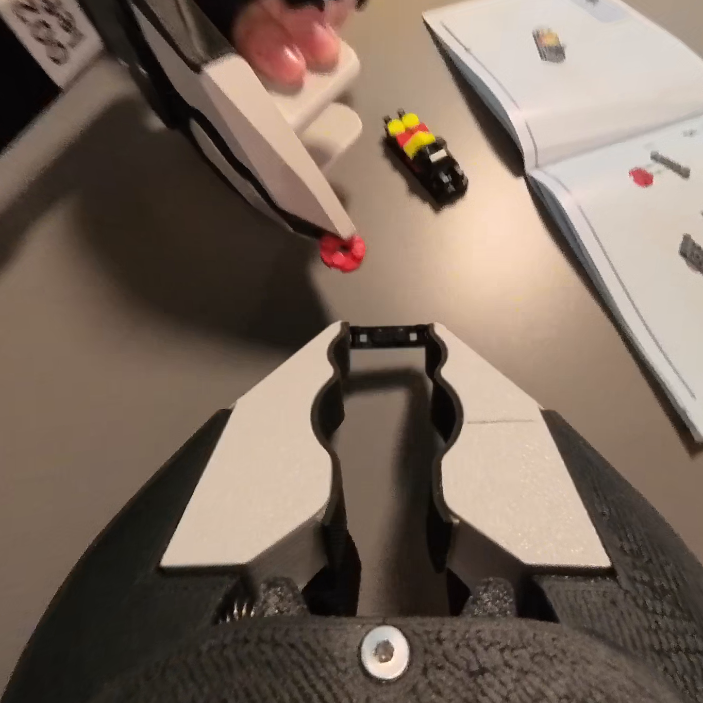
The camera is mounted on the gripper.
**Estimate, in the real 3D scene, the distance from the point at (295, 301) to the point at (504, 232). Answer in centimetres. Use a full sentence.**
The point at (504, 232) lies at a distance from the point at (295, 301) of about 9.7 centimetres.

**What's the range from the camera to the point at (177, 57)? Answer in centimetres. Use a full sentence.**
The point at (177, 57) appears at a camera distance of 14.1 centimetres.

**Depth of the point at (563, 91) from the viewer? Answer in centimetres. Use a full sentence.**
The camera is separated from the point at (563, 91) by 19.5 centimetres.

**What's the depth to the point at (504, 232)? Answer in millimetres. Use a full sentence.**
From the viewpoint of this photo, the point at (504, 232) is 182 millimetres away.

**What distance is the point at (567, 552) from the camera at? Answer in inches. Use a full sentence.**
From the viewpoint of this photo, the point at (567, 552) is 2.4 inches away.

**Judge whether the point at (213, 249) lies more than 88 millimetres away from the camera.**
yes

